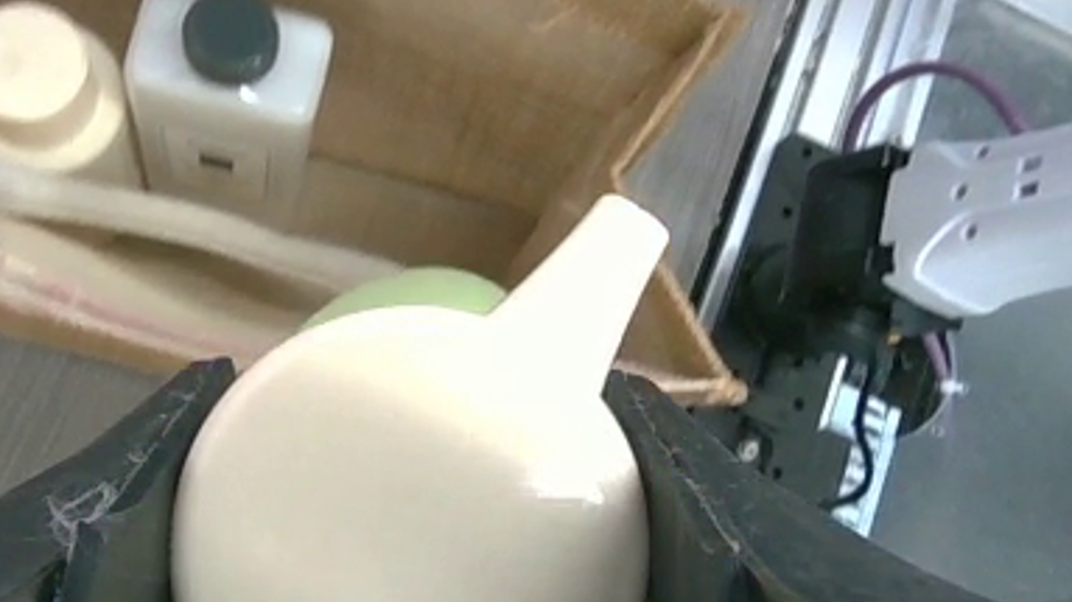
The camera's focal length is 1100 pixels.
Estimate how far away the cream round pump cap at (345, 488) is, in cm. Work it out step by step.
Actual size ≈ 4.9 cm
Endpoints: (182, 479), (643, 505)
Size in pixels = √((643 - 182)² + (505 - 479)²) = 462 px
Depth = focal length × actual size / size in pixels = 1100 × 4.9 / 462 = 11.7 cm
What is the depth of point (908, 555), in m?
0.091
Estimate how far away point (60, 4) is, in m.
0.483
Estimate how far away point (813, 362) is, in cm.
58.9
